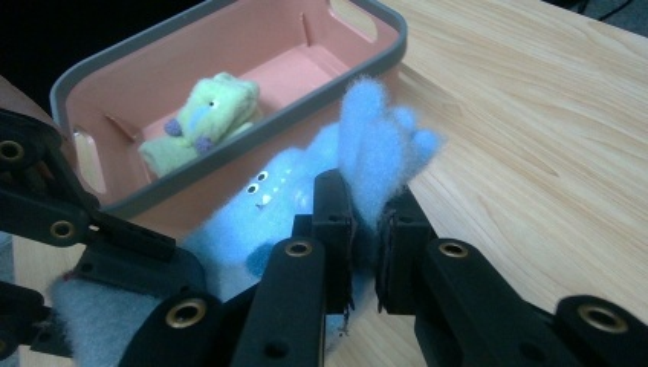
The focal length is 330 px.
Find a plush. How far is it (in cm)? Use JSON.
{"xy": [219, 110], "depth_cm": 28.9}
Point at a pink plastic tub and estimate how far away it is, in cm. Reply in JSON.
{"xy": [281, 42], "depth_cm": 38.7}
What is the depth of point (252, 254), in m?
0.109
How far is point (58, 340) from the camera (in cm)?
9.7
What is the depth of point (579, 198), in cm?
24.1
